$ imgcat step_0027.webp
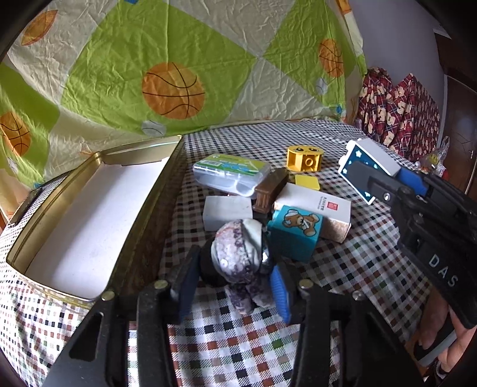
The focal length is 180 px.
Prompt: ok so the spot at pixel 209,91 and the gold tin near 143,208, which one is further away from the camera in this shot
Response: spot at pixel 209,91

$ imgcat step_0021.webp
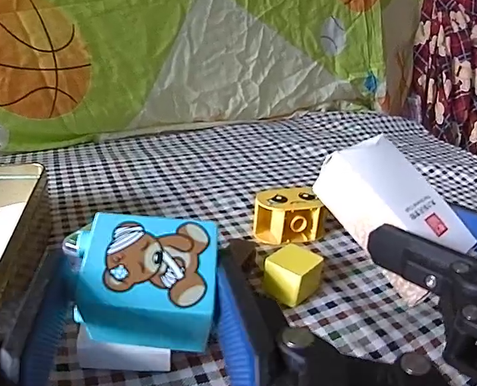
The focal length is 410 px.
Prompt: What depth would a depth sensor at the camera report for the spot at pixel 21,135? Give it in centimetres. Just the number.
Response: 44.4

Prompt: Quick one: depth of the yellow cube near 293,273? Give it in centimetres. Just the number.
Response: 24.1

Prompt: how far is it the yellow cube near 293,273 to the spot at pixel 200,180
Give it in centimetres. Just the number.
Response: 20.6

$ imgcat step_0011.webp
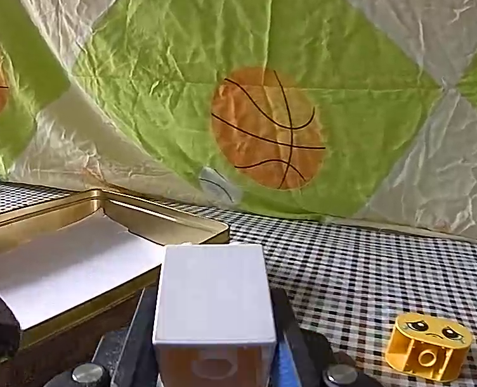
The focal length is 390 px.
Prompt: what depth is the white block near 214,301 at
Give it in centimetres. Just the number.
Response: 10.1

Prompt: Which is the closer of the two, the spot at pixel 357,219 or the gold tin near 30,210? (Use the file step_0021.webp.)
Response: spot at pixel 357,219

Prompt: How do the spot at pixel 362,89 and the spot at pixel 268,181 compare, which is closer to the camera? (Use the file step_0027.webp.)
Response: spot at pixel 268,181

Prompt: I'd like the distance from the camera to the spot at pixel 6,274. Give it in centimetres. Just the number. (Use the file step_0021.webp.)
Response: 18.2

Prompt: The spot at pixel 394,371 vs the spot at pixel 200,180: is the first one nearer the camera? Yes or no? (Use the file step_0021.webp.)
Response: Yes

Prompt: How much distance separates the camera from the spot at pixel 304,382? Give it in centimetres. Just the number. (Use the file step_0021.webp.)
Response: 7.2

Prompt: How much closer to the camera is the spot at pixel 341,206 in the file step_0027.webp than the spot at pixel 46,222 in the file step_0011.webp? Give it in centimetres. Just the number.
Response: 23.8

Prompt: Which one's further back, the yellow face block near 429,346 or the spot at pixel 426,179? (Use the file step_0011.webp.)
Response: spot at pixel 426,179

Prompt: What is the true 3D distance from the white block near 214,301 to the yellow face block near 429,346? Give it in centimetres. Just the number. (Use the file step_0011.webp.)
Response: 20.5

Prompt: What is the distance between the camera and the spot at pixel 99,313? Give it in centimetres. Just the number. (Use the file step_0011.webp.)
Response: 22.3

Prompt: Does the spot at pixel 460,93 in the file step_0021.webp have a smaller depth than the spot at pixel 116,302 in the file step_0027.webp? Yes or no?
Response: No

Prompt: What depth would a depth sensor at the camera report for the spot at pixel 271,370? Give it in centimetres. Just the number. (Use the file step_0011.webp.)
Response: 9.7

